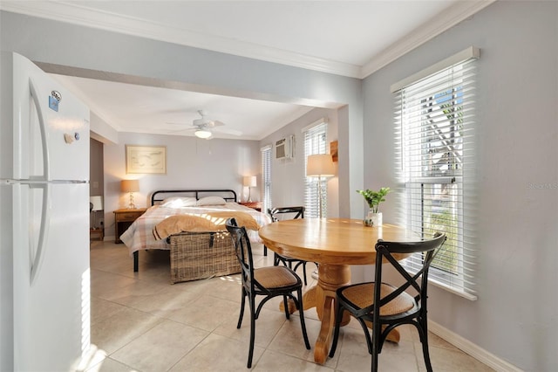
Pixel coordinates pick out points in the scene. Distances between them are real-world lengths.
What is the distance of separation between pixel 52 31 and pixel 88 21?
0.25 meters

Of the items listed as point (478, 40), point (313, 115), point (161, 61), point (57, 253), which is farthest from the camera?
point (313, 115)

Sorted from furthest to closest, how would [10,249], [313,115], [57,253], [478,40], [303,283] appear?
1. [313,115]
2. [303,283]
3. [478,40]
4. [57,253]
5. [10,249]

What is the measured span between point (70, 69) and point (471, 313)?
11.2 feet

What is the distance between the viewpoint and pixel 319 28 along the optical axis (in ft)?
6.79

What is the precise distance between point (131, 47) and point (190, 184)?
14.5 ft

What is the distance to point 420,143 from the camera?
6.99 feet

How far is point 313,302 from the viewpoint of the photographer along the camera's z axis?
220cm

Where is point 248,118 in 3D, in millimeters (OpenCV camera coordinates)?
(-597, -1304, 4809)

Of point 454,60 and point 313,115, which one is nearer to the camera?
point 454,60

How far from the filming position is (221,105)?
398cm

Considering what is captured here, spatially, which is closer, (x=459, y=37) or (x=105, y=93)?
(x=459, y=37)

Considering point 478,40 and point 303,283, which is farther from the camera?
point 303,283

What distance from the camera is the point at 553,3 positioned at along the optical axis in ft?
4.43

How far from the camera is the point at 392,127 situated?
2434mm

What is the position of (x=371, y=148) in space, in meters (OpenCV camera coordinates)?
(1.00, -0.41, 2.69)

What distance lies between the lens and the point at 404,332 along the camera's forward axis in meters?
2.04

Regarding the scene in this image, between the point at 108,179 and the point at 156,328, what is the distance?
4508 mm

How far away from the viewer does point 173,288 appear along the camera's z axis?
9.63 feet

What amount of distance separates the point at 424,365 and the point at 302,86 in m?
2.49

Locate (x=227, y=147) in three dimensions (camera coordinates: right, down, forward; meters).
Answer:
(-1.32, -1.01, 6.46)

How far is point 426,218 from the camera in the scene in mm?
2129

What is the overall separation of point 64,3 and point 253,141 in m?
4.99
